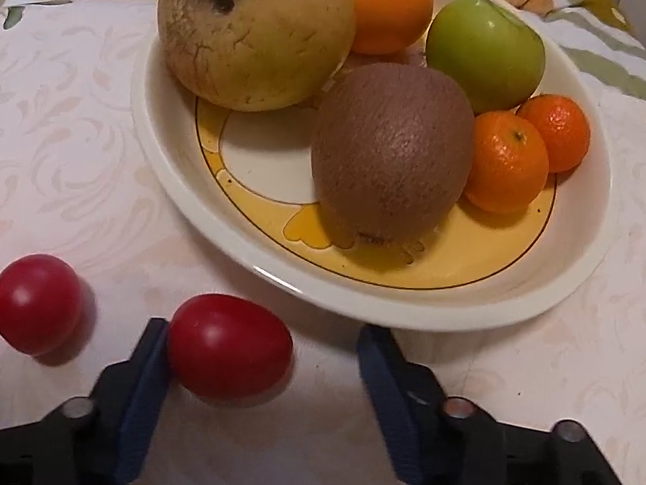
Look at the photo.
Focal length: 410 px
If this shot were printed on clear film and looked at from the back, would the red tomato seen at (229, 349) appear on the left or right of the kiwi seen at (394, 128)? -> right
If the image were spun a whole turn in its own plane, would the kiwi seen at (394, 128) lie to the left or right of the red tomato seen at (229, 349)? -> right
